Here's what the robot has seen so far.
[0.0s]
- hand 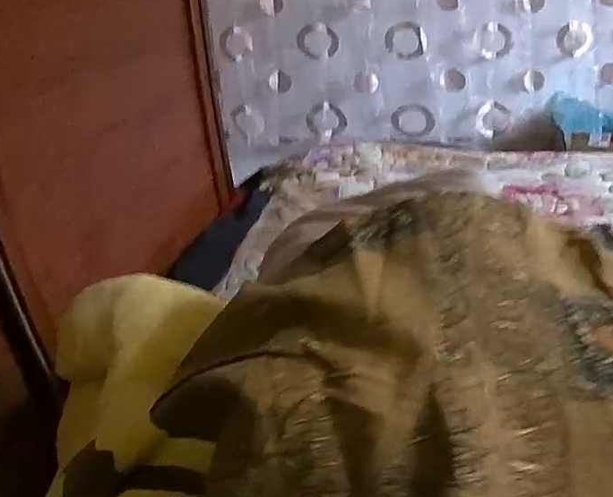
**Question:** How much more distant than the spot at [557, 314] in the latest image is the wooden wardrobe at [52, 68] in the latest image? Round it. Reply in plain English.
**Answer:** Just about 0.40 m.

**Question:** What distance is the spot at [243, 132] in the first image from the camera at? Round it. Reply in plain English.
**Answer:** Looks like 2.16 m.

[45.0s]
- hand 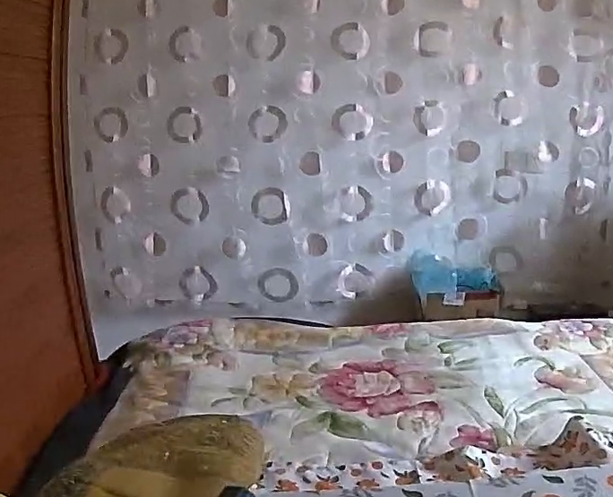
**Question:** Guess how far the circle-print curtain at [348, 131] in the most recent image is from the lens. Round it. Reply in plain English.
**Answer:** Looks like 2.05 m.

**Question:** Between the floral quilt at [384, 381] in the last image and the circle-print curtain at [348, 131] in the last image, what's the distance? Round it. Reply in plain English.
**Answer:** ~1.12 m

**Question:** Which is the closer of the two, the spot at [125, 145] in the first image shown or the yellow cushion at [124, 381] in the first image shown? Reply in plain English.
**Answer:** Should be the yellow cushion at [124, 381] in the first image shown.

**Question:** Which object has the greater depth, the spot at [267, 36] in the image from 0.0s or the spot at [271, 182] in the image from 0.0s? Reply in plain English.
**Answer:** The spot at [267, 36] in the image from 0.0s is farther.

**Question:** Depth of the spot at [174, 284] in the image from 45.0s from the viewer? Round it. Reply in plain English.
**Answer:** Estimated at 2.18 m.

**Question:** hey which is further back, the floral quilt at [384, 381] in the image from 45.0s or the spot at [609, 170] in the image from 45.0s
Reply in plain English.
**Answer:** Farther: the spot at [609, 170] in the image from 45.0s

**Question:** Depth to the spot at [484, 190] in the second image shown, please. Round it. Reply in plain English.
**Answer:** It's roughly 2.09 m from the lens.

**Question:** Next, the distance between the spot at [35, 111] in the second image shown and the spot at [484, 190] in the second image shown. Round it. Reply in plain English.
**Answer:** I get 1.63 m.

